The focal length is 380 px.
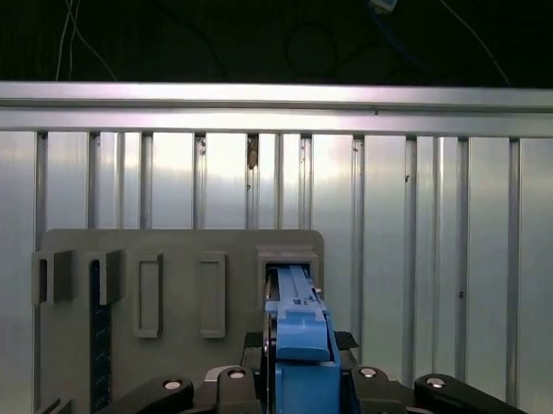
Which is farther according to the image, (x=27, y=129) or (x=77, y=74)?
(x=77, y=74)

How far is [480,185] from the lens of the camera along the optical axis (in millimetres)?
284

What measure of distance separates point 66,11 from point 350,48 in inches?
33.74

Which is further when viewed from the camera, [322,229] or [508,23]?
[508,23]

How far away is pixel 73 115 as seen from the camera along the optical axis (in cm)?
27.9

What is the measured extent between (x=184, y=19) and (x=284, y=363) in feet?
3.867

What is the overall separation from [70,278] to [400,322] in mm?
246

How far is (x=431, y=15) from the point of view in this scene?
1102 mm

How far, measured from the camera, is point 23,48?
3.593 ft

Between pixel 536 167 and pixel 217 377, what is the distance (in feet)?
0.944

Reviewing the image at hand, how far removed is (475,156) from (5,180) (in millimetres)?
357

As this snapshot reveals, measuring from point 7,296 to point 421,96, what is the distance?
13.70 inches

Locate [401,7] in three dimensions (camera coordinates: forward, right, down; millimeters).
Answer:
(1100, 371, -593)

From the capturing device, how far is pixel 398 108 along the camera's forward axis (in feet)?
0.930

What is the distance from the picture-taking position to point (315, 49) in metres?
1.095

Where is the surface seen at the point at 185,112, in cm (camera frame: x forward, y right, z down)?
(28.1, -6.9, -7.2)

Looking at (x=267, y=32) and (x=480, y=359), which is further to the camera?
(x=267, y=32)

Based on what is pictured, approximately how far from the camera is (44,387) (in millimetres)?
273

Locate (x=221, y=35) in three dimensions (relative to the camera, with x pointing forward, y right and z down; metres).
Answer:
(1.092, -0.161, -0.506)

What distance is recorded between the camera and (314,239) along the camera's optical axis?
27.6 centimetres

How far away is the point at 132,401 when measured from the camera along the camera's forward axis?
9.8cm
